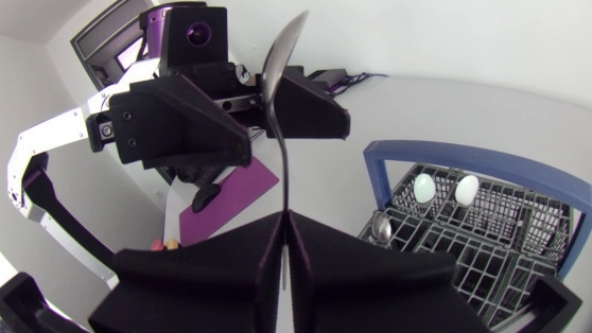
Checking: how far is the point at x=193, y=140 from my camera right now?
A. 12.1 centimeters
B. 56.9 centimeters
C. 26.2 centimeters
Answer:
A.
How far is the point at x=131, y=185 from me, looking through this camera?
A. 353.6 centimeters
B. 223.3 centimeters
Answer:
B.
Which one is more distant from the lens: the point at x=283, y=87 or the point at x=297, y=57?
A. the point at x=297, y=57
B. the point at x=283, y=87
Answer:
A.
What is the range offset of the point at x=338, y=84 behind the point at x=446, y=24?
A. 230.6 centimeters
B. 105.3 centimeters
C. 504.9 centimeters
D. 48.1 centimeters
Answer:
D.
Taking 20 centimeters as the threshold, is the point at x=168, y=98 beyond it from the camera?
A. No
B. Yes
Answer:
A.
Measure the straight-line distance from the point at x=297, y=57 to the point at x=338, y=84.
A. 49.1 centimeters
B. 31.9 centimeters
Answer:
A.
